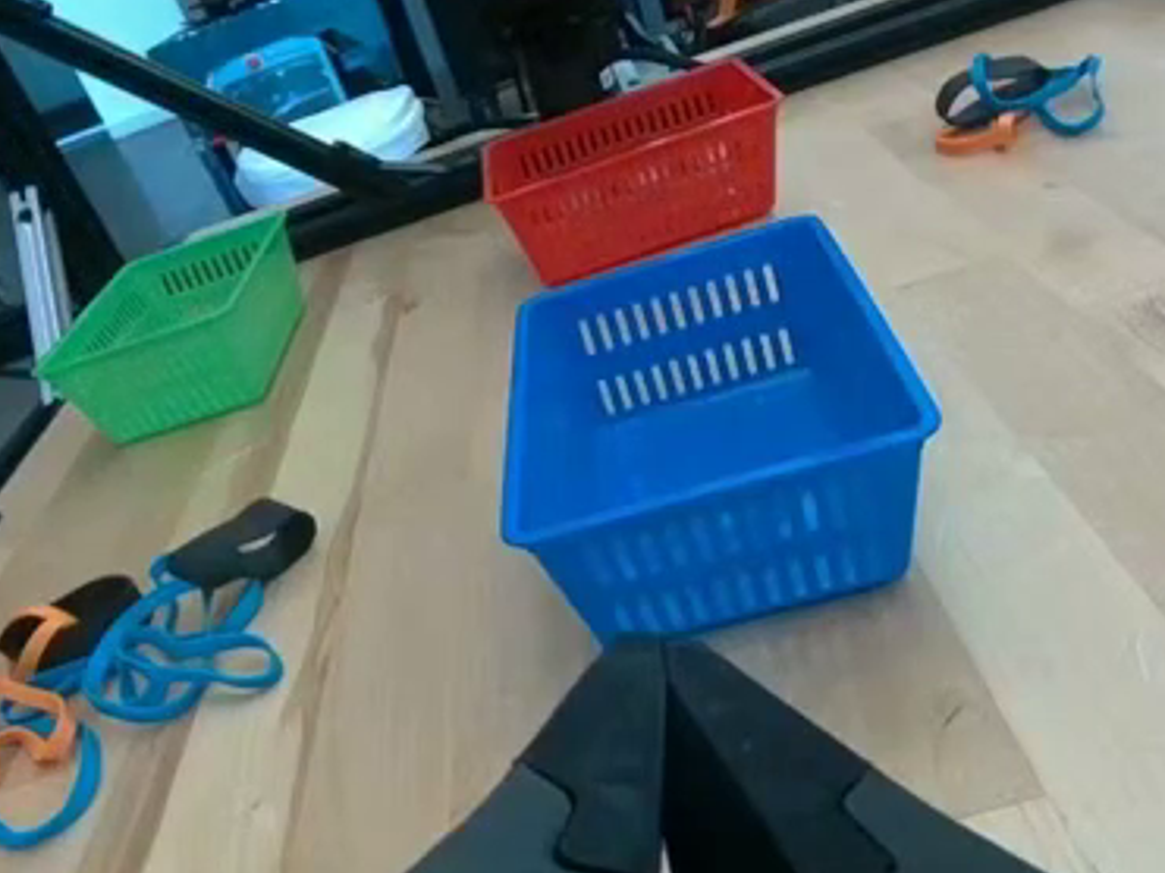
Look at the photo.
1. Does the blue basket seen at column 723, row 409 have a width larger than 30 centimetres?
No.
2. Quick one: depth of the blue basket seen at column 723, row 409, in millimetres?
Roughly 382 millimetres.
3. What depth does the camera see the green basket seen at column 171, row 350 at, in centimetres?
Roughly 50.6 centimetres.
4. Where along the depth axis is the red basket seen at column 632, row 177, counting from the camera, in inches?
Roughly 19.5 inches.
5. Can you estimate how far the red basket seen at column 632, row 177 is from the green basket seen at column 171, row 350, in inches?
Roughly 9.6 inches.
